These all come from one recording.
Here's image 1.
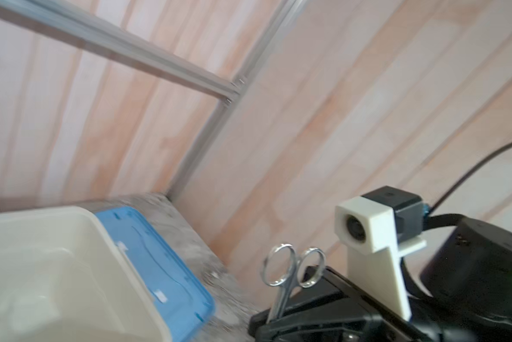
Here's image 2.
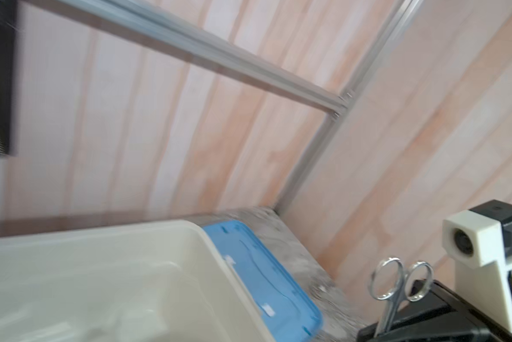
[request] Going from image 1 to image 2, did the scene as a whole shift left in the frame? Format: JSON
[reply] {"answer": "no"}
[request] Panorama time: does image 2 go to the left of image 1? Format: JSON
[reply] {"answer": "yes"}
